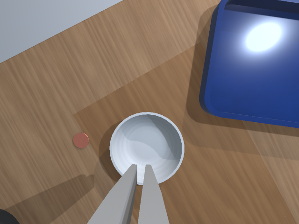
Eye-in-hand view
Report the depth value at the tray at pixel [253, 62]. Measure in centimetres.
24.1 centimetres
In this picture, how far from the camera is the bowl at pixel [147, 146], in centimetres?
24.9 centimetres
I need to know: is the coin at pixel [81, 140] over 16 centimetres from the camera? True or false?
True
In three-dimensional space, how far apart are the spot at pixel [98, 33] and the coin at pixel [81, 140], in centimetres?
15.3 centimetres
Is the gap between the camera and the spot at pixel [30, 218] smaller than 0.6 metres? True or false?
True
